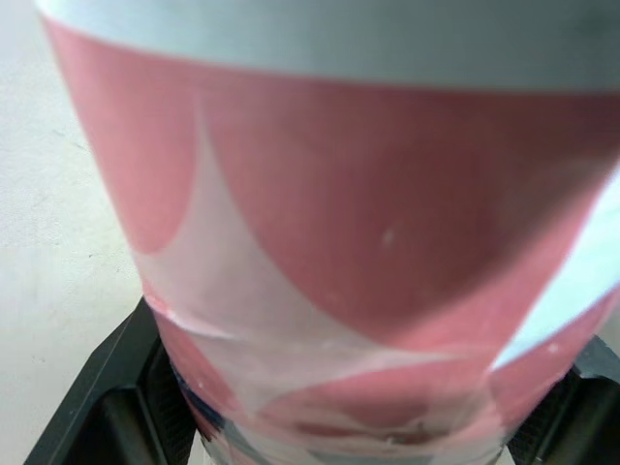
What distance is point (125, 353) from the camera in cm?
6.6

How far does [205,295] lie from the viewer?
0.060 m

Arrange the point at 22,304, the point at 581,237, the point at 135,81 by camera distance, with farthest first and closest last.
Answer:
the point at 22,304 → the point at 135,81 → the point at 581,237

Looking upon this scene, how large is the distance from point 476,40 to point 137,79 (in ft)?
0.206

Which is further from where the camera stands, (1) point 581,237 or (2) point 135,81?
(2) point 135,81

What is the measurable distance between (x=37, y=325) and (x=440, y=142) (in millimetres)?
112

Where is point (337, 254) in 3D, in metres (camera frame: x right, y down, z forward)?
(0.004, 0.003, 0.052)

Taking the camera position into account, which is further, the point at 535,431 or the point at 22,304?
the point at 22,304

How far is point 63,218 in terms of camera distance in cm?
11.2

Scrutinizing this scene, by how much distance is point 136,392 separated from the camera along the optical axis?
0.062m

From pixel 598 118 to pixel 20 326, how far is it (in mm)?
135

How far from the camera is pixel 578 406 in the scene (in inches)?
2.38

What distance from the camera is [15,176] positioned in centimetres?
11.4

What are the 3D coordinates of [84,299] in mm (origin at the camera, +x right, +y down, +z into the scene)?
(-63, 19, 106)

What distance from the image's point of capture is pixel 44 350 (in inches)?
3.99

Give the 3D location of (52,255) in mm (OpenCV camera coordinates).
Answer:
(-74, 7, 109)

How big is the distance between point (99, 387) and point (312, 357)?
3.4 centimetres

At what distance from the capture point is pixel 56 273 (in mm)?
108

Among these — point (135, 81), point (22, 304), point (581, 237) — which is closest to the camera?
point (581, 237)

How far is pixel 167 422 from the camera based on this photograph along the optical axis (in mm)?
65

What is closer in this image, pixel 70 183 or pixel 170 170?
pixel 170 170
